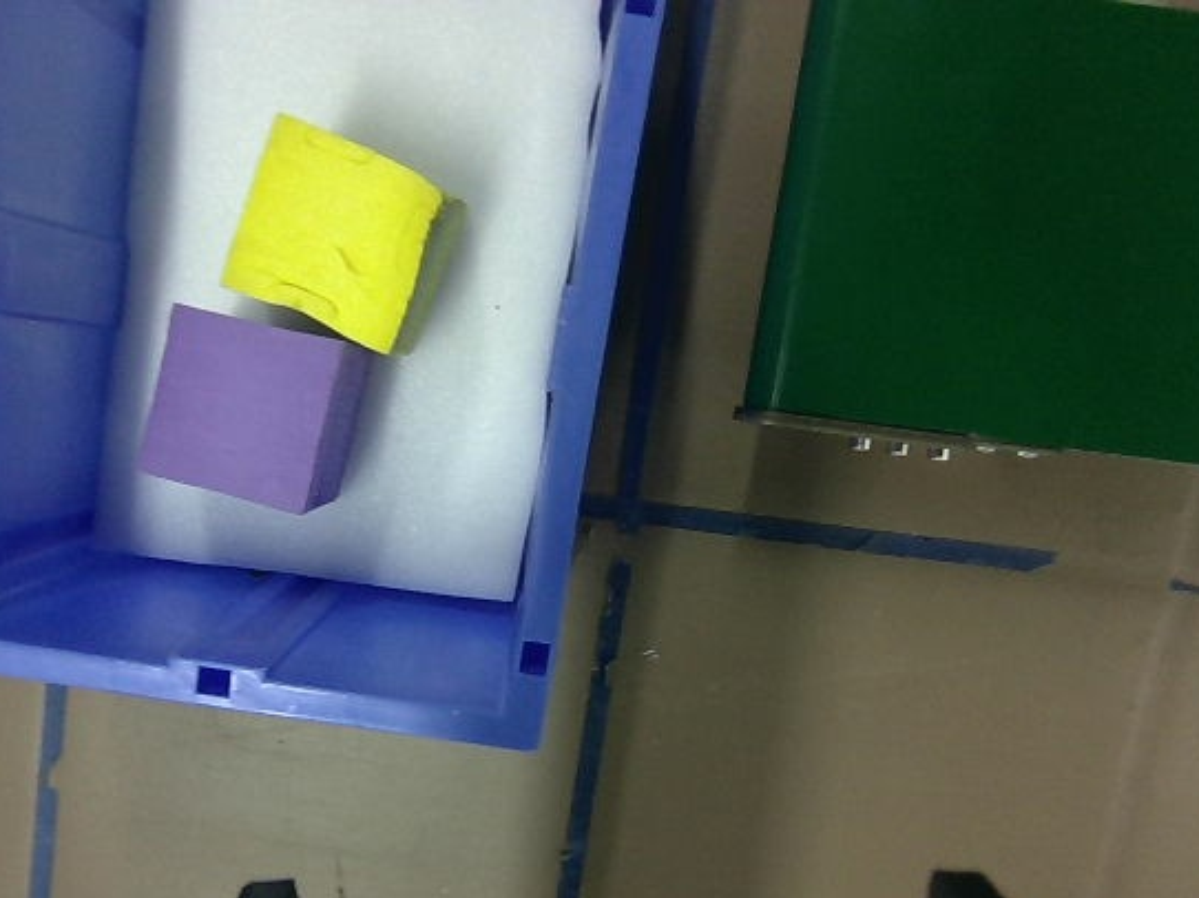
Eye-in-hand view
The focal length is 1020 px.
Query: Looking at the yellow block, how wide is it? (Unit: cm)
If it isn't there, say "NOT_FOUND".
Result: 6.1 cm
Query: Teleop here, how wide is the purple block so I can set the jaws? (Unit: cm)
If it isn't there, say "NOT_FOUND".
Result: 7.3 cm
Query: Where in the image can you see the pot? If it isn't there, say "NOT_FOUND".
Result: NOT_FOUND
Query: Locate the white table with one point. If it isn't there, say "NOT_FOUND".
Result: NOT_FOUND
